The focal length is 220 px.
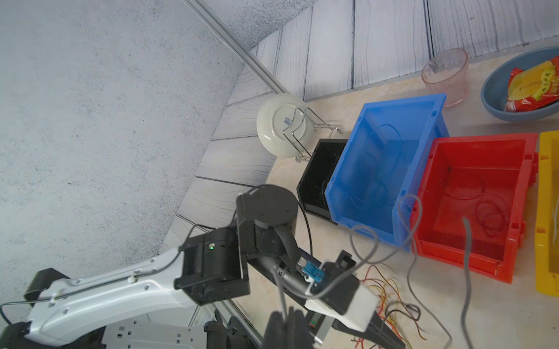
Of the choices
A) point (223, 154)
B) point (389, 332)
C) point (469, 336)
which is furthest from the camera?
point (223, 154)

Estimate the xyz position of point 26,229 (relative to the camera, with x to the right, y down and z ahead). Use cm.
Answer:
(-57.0, 11.6, 51.6)

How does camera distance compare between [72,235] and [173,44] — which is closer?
[72,235]

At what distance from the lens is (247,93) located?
0.82 metres

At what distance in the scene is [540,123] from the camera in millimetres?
337

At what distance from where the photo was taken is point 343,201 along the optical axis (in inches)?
18.07

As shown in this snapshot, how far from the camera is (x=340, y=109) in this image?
0.69m

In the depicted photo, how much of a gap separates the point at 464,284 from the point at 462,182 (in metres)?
0.16

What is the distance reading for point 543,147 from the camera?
263mm

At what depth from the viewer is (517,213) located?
0.828 feet

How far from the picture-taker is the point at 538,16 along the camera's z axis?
374 millimetres

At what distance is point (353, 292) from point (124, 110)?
68.1 centimetres

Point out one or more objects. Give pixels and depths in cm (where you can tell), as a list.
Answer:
- black bin (317,177): 57.5 cm
- blue bin (404,103): 40.7 cm
- thin grey cable (468,252)

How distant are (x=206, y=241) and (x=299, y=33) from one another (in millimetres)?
589

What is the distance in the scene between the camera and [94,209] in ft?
1.92

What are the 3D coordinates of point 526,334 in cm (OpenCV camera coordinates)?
(30.8, 18.5, 25.4)

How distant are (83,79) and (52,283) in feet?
1.59

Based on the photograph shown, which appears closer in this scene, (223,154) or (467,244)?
(467,244)
